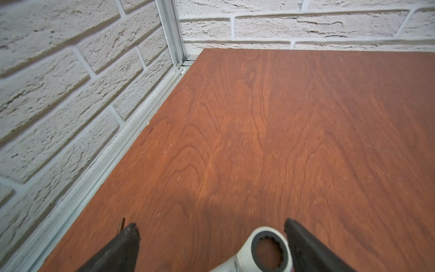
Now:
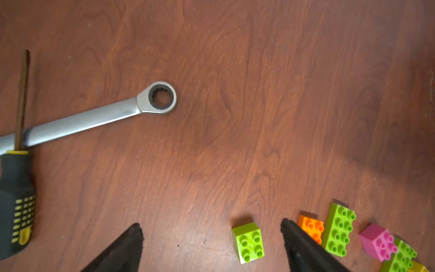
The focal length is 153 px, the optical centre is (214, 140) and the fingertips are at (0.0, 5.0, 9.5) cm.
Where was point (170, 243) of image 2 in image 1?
out of view
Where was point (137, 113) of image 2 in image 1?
out of view
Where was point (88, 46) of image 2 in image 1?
[176, 199]
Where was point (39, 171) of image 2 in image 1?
out of view
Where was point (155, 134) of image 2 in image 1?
out of view
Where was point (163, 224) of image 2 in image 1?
out of view
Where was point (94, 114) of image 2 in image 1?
out of view
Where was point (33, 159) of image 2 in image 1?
out of view
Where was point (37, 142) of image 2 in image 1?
out of view
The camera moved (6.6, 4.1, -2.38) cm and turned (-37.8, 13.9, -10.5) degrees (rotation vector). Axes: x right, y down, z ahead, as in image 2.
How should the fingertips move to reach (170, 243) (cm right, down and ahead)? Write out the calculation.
In image 1: out of view, so can't triangulate
Depth by eye ~ 19.1 cm
Right of the camera ~ -5.5 cm
Down from the camera ~ 12.1 cm
From the fingertips = (right, down, depth) - fingertips = (-5.5, 12.1, 19.1) - (0.0, 5.0, 9.5) = (-5.5, 7.1, 9.6) cm
Would closing now pinch that exact spot? no
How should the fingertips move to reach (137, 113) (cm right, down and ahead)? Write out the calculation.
In image 1: out of view, so can't triangulate
Depth by eye ~ 18.3 cm
Right of the camera ~ -9.2 cm
Down from the camera ~ -3.0 cm
From the fingertips = (right, down, depth) - fingertips = (-9.2, -3.0, 18.3) - (0.0, 5.0, 9.5) = (-9.2, -8.0, 8.8) cm
Would closing now pinch that exact spot? no
